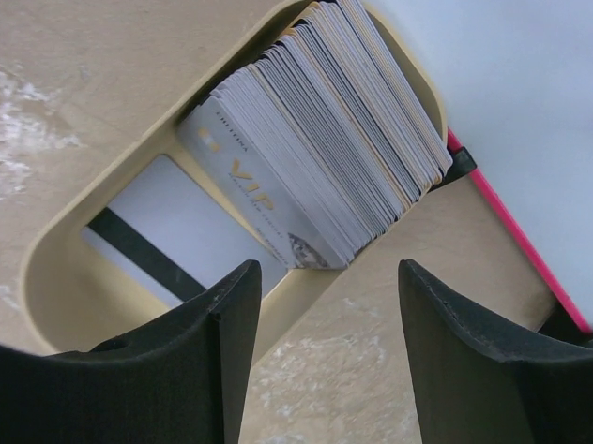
The TCP must translate sideways to align with the tightly packed credit cards at (342, 125), by 0.005 m to the right.
The side of the gripper that the beige tray at (44, 276) is on is the left.
From where the picture was taken, the beige tray at (44, 276) is about 0.162 m away.
